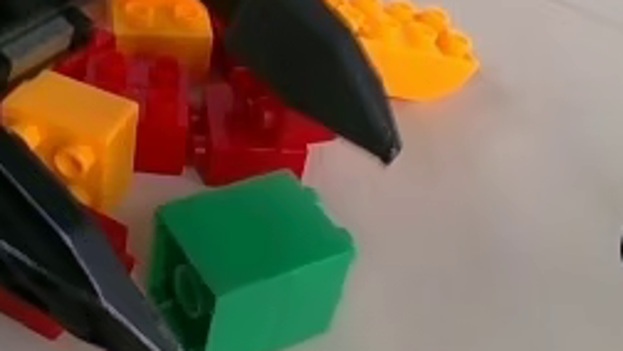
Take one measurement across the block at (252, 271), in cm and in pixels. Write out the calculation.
Real size: about 4.0 cm
Edges: (219, 189), (284, 347)
Size in pixels = sqrt((284 - 219)^2 + (347 - 189)^2) = 171 px
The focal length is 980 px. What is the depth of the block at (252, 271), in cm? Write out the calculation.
Distance = focal length * real size / size in pixels = 980 * 4.0 / 171 = 22.9 cm
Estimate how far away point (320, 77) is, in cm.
22.2
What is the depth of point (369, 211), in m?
0.270
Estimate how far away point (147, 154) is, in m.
0.269
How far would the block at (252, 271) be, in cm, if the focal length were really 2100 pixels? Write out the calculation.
Distance = focal length * real size / size in pixels = 2100 * 4.0 / 171 = 49.1 cm
